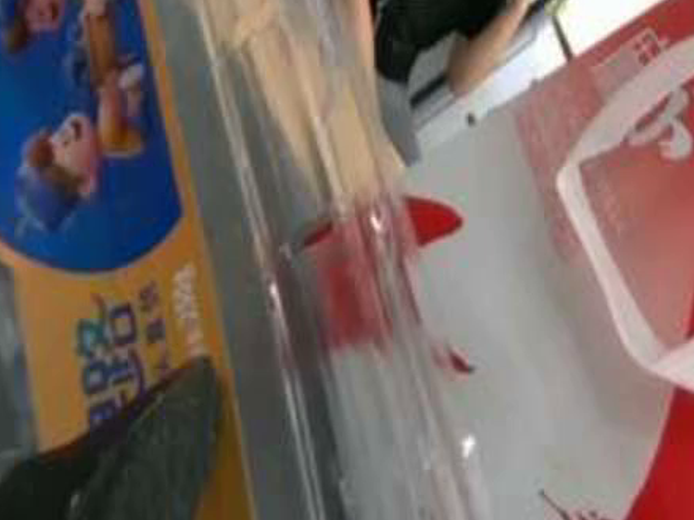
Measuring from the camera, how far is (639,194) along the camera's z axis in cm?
33.1

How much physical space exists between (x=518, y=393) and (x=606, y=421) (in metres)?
0.042

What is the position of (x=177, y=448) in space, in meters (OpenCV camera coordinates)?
(-0.022, 0.019, 0.107)

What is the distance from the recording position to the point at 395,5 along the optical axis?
2.006 metres

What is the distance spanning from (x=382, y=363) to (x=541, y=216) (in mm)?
96

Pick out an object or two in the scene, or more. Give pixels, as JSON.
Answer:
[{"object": "lid", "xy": [27, 235]}]

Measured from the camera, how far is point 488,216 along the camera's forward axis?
38.7cm

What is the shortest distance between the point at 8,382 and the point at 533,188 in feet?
0.804

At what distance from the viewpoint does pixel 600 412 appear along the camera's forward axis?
0.991ft

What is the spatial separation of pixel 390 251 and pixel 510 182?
0.232 feet

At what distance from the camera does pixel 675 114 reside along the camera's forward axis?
33.9cm

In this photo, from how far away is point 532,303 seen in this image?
0.343 meters

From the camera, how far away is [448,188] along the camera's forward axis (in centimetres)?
41.6

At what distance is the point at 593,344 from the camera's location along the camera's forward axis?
31.5 centimetres

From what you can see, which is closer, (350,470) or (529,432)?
(529,432)

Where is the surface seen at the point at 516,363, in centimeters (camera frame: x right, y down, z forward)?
(7.6, 3.5, 33.4)
